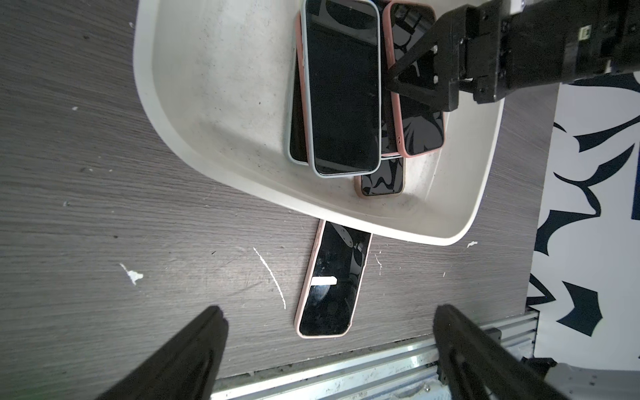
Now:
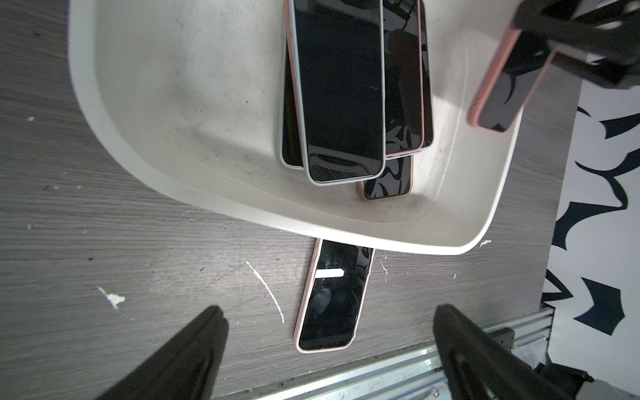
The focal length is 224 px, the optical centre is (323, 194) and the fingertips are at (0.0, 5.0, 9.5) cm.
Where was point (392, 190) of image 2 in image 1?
[386, 190]
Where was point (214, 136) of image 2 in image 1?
[230, 131]
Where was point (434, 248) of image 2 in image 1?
[424, 237]
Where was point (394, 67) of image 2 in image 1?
[388, 80]
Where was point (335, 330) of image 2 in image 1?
[333, 318]
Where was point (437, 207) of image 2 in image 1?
[426, 206]
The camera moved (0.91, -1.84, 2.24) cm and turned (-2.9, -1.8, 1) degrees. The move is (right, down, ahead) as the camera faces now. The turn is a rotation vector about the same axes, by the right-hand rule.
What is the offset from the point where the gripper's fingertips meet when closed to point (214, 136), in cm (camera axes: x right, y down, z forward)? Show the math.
Match in image 1: (230, 131)
Lens distortion: small
Corrected for the turn = (230, 131) rotated by (2.9, 1.8, -1) degrees = (236, 121)
Disparity in x = 236 - 214 = 22 px
Pixels from centre = 236 - 323 = -87 px
Depth = (focal length * move right - pixels from centre * move ahead) / disparity = (224 * 0.91 - (-87) * 2.24) / 22 = (203.84 - (-194.88)) / 22 = 398.72 / 22 = 18.1 cm
Right of the camera: about -8.8 cm
Down from the camera: about -4.4 cm
Offset = (right, down, depth) - fingertips = (-8.8, -4.4, 18.1) - (0.0, 5.0, 9.5) = (-8.8, -9.4, 8.6) cm
Between the fingers? no
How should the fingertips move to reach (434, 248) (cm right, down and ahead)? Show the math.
Match in image 1: (424, 237)
Lens distortion: small
Corrected for the turn = (424, 237) rotated by (2.9, 1.8, -1) degrees = (432, 224)
Disparity in y = 224 - 248 = -24 px
Pixels from centre = 224 - 194 = 30 px
Depth = (focal length * move down - pixels from centre * move ahead) / disparity = (224 * (-1.84) - 30 * 2.24) / (-24) = (-412.16 - 67.2) / (-24) = -479.36 / (-24) = 20.0 cm
Right of the camera: about 9.9 cm
Down from the camera: about 4.5 cm
Offset = (right, down, depth) - fingertips = (9.9, 4.5, 20.0) - (0.0, 5.0, 9.5) = (9.9, -0.5, 10.5) cm
Between the fingers? no
